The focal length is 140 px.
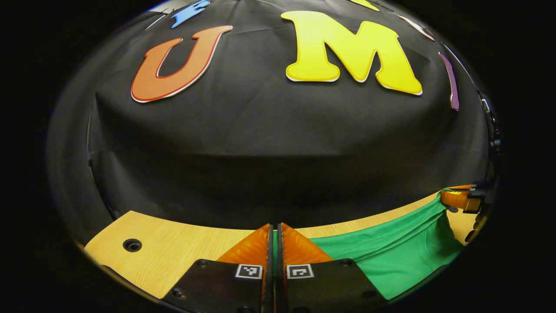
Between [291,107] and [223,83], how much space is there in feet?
0.333

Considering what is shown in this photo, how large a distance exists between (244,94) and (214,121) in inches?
2.30

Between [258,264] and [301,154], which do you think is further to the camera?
[301,154]

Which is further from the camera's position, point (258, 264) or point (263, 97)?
point (263, 97)

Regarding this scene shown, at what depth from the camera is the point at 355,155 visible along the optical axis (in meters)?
0.185

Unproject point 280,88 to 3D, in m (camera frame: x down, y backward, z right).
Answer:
(-0.105, -0.158, 0.003)

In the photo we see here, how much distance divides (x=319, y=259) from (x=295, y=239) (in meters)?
0.033

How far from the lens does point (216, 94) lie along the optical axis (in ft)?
0.516

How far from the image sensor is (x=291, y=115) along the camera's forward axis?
16.9 cm

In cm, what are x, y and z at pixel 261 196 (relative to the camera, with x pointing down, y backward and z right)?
(6.4, -20.5, -2.6)

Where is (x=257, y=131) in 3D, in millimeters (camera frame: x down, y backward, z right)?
(-41, -174, -26)

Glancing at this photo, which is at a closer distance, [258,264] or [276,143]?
[258,264]

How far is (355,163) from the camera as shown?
0.190 metres

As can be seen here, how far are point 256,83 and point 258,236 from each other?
19.5cm

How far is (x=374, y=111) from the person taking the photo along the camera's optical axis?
161 millimetres

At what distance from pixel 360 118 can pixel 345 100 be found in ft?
0.121

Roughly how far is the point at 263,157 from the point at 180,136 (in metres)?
0.135

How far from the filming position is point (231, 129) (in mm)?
173

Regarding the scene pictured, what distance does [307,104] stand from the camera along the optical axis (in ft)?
0.537

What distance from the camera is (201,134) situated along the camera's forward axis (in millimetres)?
172

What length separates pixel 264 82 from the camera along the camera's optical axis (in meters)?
0.155
